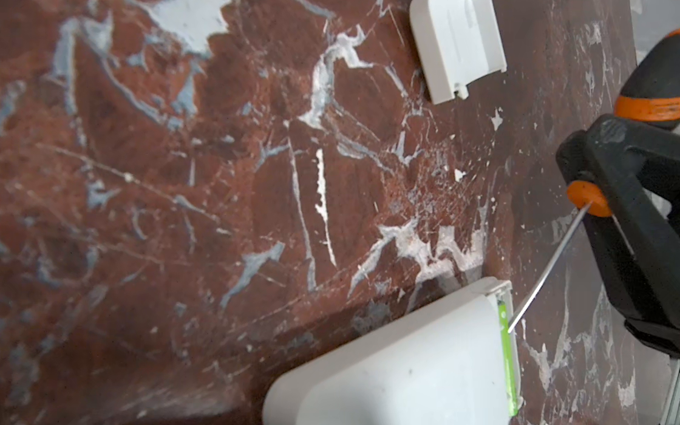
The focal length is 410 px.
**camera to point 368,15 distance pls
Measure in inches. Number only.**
5.5

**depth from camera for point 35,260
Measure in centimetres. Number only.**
7.0

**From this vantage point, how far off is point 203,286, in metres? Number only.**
0.091

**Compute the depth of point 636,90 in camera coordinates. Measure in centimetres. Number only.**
16.7

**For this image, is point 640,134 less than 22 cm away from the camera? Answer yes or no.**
yes

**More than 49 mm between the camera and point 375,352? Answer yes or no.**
yes

